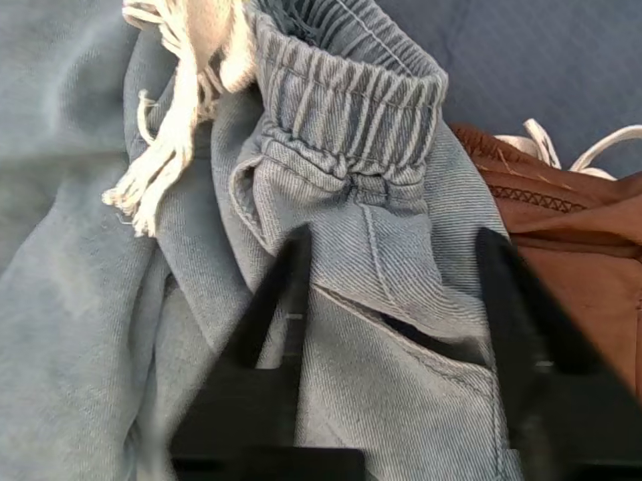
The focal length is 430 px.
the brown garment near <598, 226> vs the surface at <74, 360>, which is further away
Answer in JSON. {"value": "surface at <74, 360>"}
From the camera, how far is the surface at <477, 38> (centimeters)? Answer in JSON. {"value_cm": 20}
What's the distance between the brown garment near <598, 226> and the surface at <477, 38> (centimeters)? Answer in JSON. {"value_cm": 11}
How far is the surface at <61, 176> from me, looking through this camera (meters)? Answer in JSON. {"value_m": 0.24}
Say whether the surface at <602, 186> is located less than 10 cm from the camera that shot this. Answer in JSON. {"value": false}
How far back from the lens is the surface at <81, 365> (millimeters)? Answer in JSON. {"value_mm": 217}
